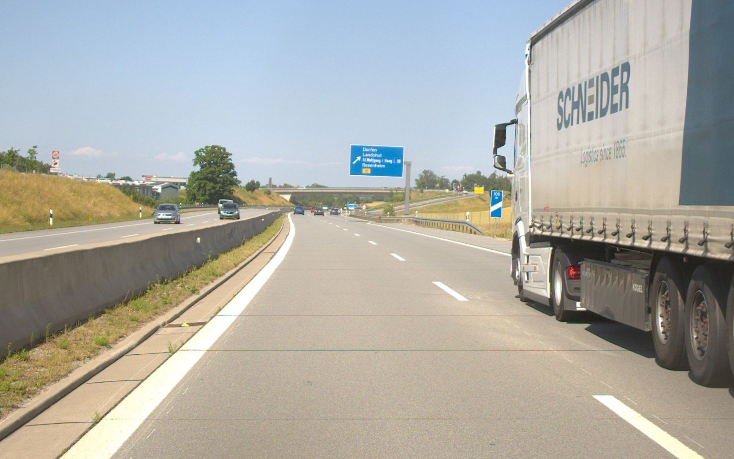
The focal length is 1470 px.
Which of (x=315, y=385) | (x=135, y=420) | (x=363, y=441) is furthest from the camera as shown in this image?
(x=315, y=385)

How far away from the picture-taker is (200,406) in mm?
11113

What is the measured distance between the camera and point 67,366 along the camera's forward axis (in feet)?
44.0

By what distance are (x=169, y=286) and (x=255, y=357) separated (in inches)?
398

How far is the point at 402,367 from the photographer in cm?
1387

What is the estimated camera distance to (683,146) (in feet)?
42.8

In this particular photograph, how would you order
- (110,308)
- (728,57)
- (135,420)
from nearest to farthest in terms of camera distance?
(135,420) < (728,57) < (110,308)

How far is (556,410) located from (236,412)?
2388mm

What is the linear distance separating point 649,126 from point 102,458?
7587 mm

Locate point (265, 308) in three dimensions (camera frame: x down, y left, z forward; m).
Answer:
(1.15, 1.50, 21.71)

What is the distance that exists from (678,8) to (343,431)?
5.64 metres

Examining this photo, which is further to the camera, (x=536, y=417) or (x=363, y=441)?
(x=536, y=417)

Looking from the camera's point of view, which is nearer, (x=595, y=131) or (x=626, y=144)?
(x=626, y=144)

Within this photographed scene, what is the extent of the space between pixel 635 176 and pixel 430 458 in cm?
698

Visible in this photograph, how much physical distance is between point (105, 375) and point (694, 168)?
5.63 m

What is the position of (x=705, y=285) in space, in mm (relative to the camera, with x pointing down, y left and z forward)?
(476, -2899, 12596)

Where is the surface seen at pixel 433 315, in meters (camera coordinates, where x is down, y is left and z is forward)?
(1.17, -0.91, 20.14)

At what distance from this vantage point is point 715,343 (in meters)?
12.1

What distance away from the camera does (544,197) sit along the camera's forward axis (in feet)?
71.8

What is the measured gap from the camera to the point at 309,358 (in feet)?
48.1

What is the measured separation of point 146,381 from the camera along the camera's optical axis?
1284 centimetres

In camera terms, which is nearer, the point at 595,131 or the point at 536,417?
the point at 536,417

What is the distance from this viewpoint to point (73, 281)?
57.4ft
